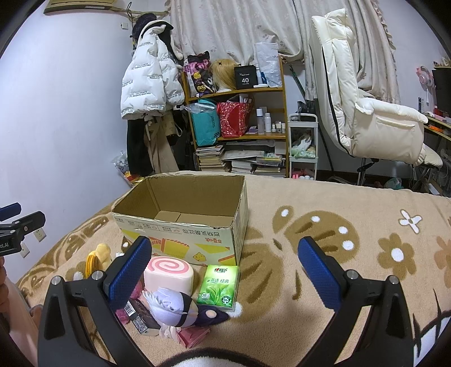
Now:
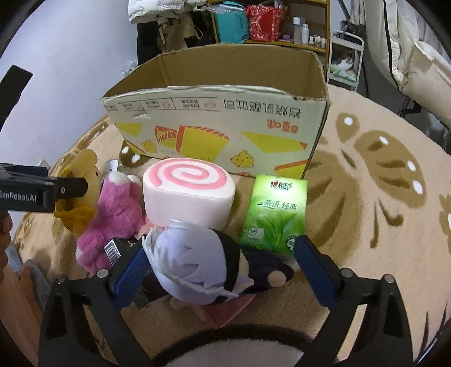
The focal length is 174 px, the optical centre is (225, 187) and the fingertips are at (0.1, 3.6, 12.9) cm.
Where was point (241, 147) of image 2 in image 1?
[196, 251]
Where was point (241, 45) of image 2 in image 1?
[201, 172]
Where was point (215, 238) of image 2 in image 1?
[178, 293]
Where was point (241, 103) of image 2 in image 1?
[190, 231]
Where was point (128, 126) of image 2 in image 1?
[130, 232]
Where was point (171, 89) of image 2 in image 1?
[156, 221]
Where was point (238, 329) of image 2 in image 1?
[201, 351]
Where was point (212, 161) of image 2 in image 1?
[182, 257]
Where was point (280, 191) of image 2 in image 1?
[220, 273]
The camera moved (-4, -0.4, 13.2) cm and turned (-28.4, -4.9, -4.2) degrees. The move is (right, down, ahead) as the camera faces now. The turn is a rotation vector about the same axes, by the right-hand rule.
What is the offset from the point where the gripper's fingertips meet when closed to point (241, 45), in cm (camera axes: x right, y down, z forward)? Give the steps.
In image 1: (201, 172)
Lens distortion: too large to triangulate
Depth ≈ 17.8 cm
Right of the camera ≈ 2.3 cm
Down from the camera ≈ -19.2 cm
From the fingertips = (right, down, depth) - fingertips = (2.3, -19.2, 17.8) - (0.1, 3.6, 12.9) = (2.2, -22.8, 4.9) cm
Between the fingers? no
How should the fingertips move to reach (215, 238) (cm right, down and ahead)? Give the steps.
In image 1: (178, 293)
Lens distortion: too large to triangulate
Depth ≈ 9.6 cm
Right of the camera = (x - centre x) × depth / focal length = (215 - 225) × 9.6 / 174 = -0.6 cm
Down from the camera = (y - centre y) × depth / focal length = (238 - 187) × 9.6 / 174 = 2.8 cm
From the fingertips = (right, down, depth) - fingertips = (-0.6, 2.8, 9.6) - (0.1, 3.6, 12.9) = (-0.7, -0.8, -3.3) cm
Between the fingers? maybe
